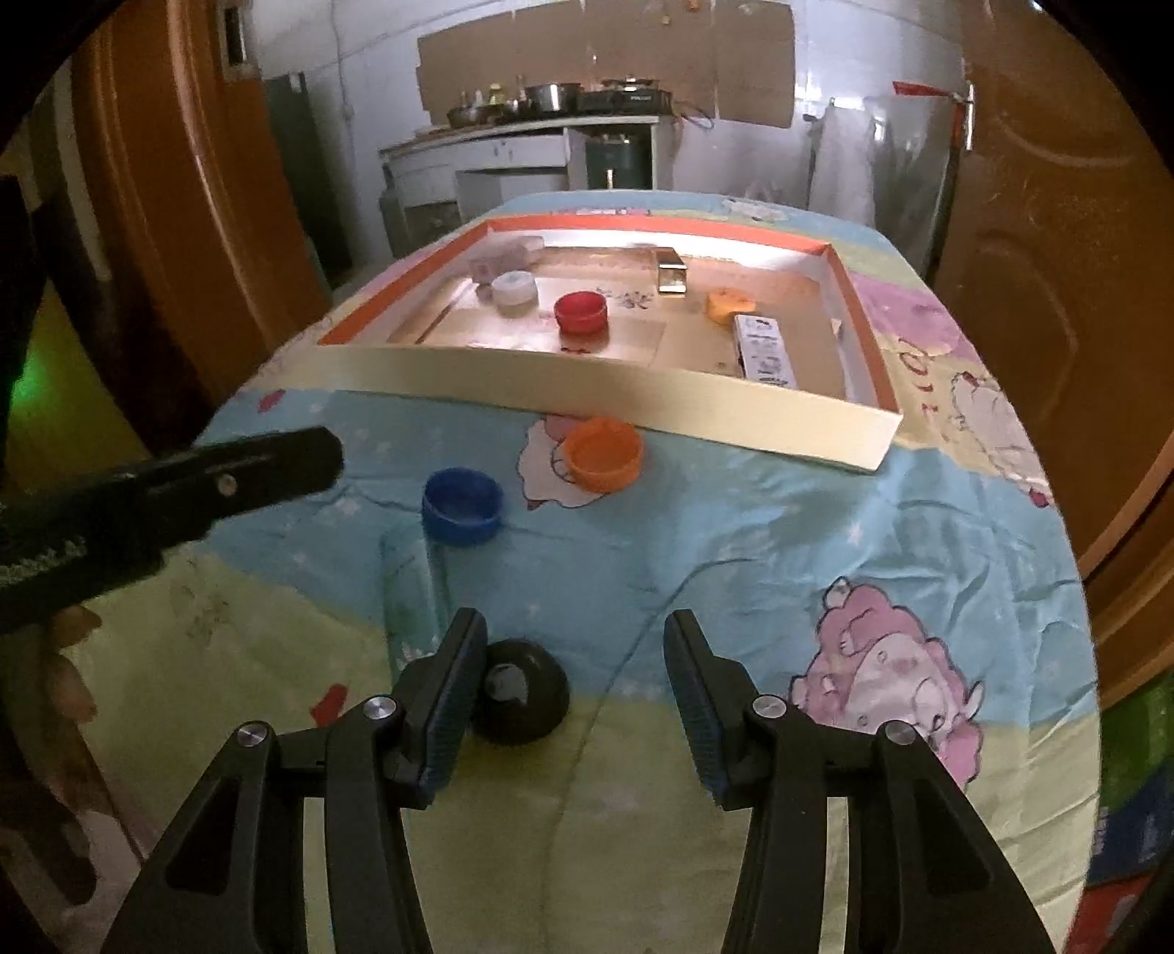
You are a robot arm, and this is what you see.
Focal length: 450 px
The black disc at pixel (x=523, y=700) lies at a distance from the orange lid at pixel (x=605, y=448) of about 100 mm.
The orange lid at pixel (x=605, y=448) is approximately 30 mm in width.
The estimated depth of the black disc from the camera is 111 mm.
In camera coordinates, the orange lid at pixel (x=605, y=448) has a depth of 175 mm.
